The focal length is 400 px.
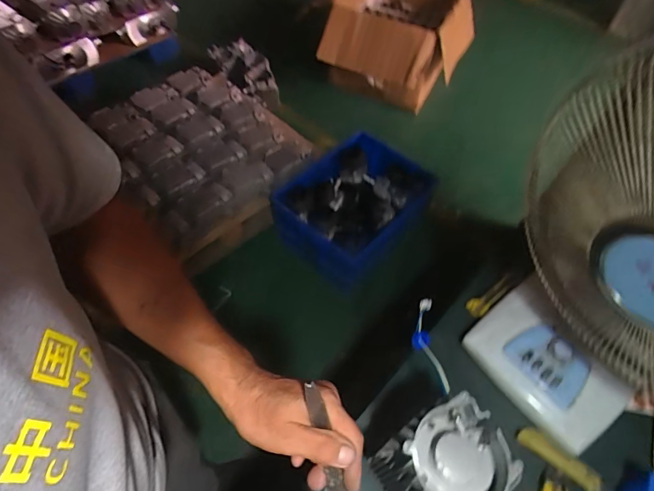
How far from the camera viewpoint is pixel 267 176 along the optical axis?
159.6 cm

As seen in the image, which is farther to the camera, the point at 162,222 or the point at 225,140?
the point at 225,140

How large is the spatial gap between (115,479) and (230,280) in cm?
133.8

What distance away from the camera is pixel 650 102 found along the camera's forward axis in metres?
0.358

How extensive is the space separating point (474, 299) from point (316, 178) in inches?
39.76

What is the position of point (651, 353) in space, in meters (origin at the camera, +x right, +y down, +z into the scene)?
(0.440, 0.146, 0.545)

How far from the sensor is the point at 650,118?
36.1 centimetres

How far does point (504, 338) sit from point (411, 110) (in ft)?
5.934

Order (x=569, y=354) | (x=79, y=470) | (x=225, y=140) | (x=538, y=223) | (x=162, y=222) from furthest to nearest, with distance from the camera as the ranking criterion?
(x=225, y=140), (x=162, y=222), (x=569, y=354), (x=538, y=223), (x=79, y=470)

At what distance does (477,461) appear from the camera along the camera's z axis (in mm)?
474

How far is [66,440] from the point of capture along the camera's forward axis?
8.27 inches

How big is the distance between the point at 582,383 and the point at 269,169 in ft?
4.150

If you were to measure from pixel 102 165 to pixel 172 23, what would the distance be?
2415 mm

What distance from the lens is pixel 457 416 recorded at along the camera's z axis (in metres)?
0.498

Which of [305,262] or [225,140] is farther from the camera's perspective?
[225,140]

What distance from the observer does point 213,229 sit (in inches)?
60.18

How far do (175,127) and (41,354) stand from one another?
67.31 inches

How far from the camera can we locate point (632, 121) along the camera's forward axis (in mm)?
374

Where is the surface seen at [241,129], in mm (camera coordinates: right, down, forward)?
(-381, -512, 1777)

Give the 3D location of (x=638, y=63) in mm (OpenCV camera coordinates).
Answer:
(277, -162, 357)

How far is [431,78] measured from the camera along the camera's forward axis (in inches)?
82.74

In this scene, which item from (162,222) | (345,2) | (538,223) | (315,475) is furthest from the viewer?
(345,2)

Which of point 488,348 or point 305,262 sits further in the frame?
point 305,262
